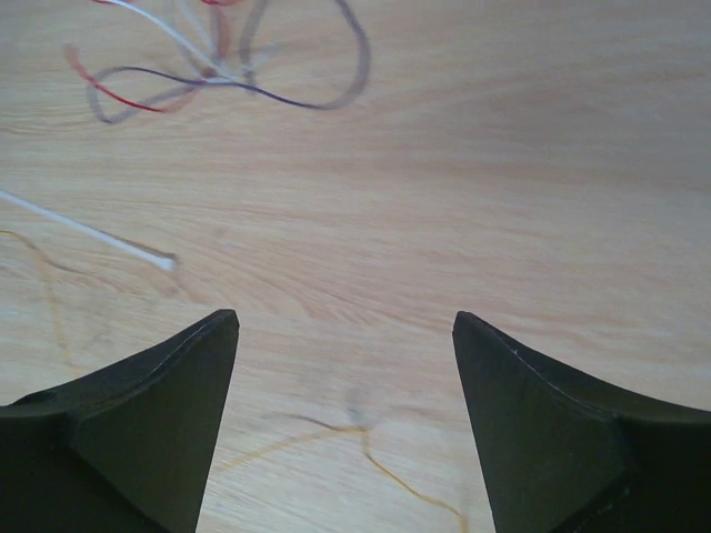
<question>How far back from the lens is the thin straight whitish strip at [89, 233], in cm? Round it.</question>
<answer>34 cm</answer>
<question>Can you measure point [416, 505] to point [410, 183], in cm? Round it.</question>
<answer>19 cm</answer>
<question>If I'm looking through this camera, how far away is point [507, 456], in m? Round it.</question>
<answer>0.10 m</answer>
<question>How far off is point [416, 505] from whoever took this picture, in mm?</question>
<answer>250 mm</answer>
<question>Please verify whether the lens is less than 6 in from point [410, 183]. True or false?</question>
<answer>false</answer>
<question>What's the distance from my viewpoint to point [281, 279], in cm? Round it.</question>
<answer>28 cm</answer>
